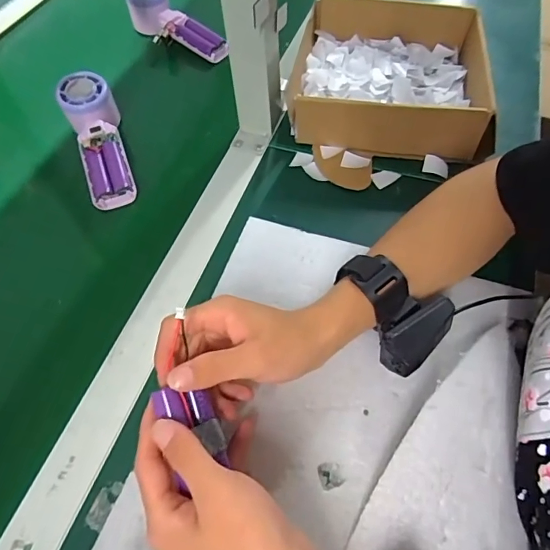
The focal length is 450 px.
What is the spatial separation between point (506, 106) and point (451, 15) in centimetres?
13.3

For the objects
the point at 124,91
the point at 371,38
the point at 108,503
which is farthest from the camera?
the point at 124,91

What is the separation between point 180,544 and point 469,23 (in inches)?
23.69

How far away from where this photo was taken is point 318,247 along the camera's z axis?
42.1 centimetres

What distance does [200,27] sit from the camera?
59.2cm

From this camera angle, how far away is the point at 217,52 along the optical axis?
22.57 inches

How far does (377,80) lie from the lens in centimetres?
50.8

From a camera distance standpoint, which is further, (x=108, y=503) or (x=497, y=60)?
(x=497, y=60)

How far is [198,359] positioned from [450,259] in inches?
8.89

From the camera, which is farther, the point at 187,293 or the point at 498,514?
the point at 187,293

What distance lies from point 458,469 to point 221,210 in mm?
307

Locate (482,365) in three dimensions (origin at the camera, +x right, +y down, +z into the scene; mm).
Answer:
(159, 68, 344)

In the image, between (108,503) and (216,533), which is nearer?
(216,533)

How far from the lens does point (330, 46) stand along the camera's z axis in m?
0.546

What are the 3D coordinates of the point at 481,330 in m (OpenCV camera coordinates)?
(0.176, 0.046, 0.379)

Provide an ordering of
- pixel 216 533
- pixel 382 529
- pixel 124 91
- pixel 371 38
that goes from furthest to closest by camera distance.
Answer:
pixel 124 91 → pixel 371 38 → pixel 382 529 → pixel 216 533

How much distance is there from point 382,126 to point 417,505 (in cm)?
33.9

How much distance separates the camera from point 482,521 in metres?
0.303

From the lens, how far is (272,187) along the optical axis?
486mm

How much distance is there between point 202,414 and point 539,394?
0.212 metres

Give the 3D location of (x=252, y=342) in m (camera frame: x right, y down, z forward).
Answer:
(-0.014, 0.042, 0.302)

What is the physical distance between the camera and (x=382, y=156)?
491 mm

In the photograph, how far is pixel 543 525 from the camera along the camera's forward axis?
0.890 feet
